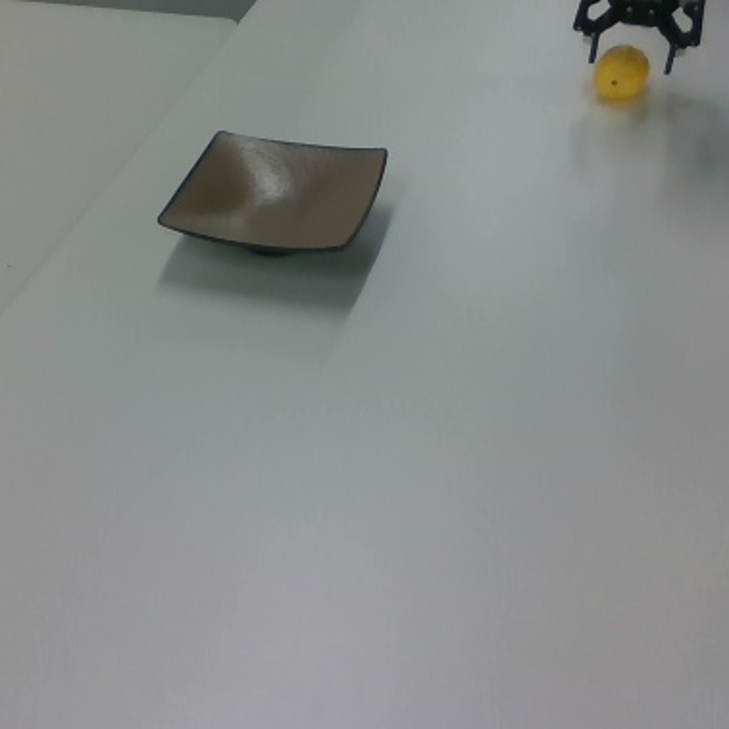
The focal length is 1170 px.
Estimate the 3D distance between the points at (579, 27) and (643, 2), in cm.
8.2
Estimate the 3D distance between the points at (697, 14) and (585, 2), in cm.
13.1
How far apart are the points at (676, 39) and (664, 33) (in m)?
0.018
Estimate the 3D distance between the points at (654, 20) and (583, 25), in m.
0.086
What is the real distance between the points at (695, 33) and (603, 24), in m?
0.109
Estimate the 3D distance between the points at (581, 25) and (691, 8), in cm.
13.0
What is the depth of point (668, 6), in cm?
142.5
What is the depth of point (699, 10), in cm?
141.2
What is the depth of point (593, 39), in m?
1.495
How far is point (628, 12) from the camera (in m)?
1.440
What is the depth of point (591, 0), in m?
1.456
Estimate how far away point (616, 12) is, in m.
1.449
